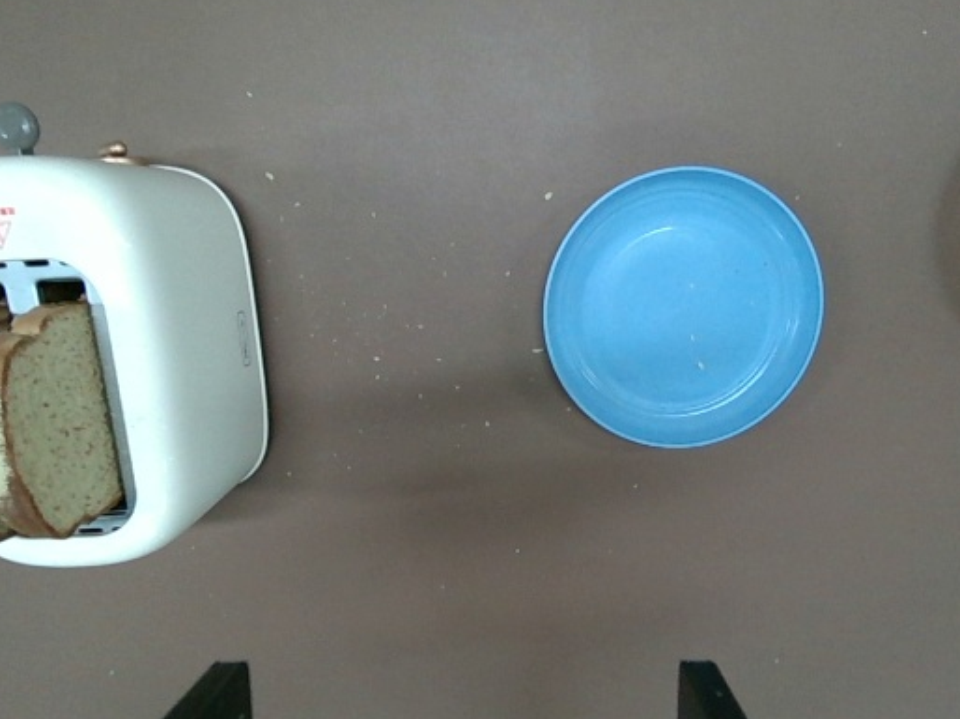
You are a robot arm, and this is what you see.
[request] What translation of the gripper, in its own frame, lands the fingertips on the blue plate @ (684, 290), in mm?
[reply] 133 right, 111 up, 372 forward
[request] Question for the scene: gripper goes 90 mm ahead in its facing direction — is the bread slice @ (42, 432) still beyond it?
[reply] Yes.
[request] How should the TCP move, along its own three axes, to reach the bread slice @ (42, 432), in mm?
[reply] 210 left, 33 up, 174 forward
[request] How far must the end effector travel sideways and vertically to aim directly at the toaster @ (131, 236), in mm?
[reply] 185 left, 129 up
